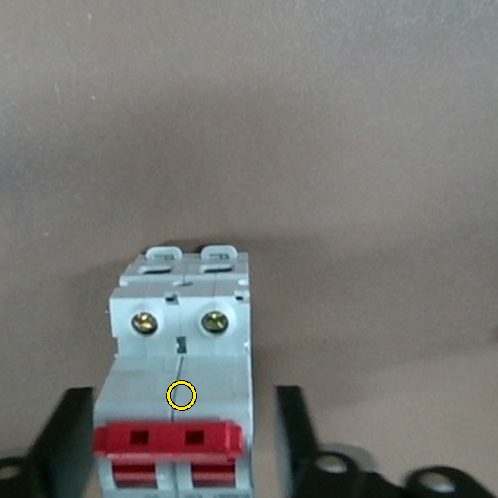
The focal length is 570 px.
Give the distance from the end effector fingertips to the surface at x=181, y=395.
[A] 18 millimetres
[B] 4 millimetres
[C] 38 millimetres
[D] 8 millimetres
[C] 38 millimetres

